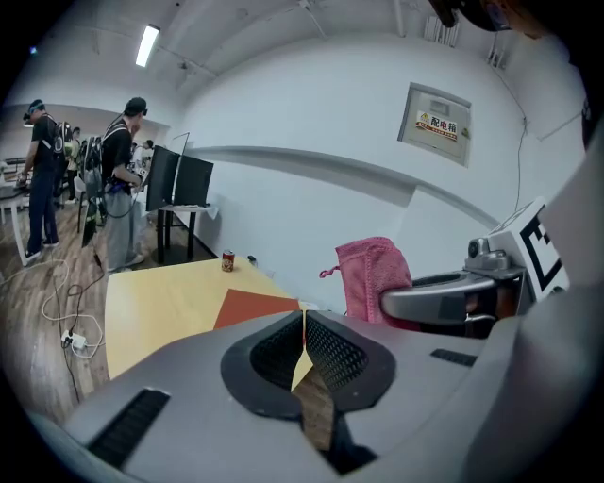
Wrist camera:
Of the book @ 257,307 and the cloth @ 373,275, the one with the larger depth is the book.
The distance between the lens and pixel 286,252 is 127.9 centimeters.
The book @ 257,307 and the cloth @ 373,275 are 40.8 centimeters apart.
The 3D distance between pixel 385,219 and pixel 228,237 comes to 167.1 centimeters.
